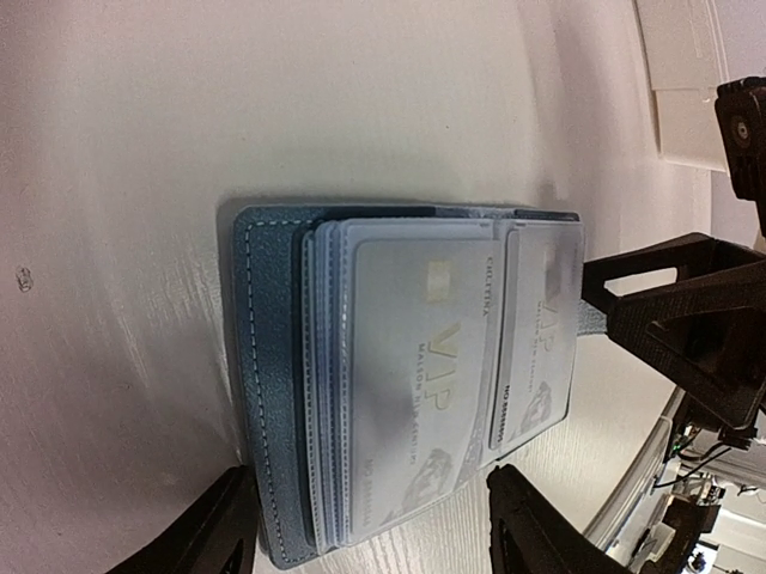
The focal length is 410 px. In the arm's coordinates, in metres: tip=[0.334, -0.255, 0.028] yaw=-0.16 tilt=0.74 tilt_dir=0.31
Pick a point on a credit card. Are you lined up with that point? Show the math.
Credit card: pixel (419, 335)
Spot straight below the gripper: (348, 475)
Gap right in the picture ≈ 0.022 m
Gap up in the picture ≈ 0.036 m
Picture right, in the arm's axes = (cos(yaw), sin(yaw)) = (cos(-0.16), sin(-0.16)) = (0.987, -0.159)
Picture up, in the arm's axes = (-sin(yaw), cos(yaw)) = (0.159, 0.987)
Move = gap right * picture right + gap up * picture up = 0.022 * (0.987, -0.159) + 0.036 * (0.159, 0.987) = (0.027, 0.032) m
Target = tip + move = (0.334, -0.255) + (0.027, 0.032) = (0.361, -0.223) m
Length of the move = sqrt(0.027^2 + 0.032^2) = 0.042 m
Lined up (within 0.02 m)? 0.042 >= 0.02, so no
